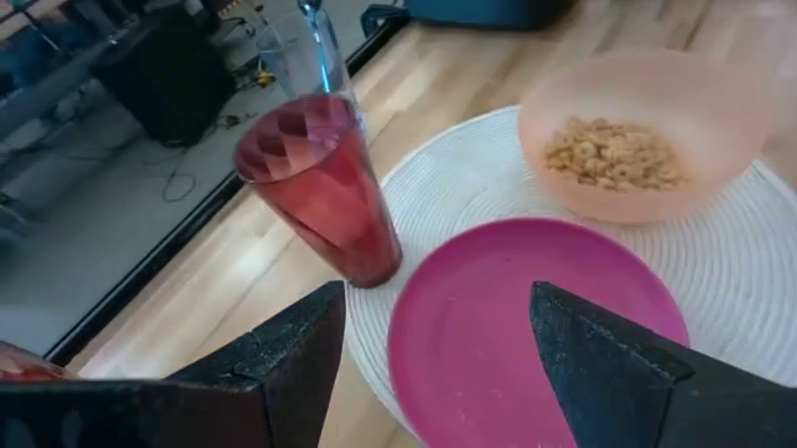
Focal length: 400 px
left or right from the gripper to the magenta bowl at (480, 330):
right
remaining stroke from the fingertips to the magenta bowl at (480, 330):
6.5 inches
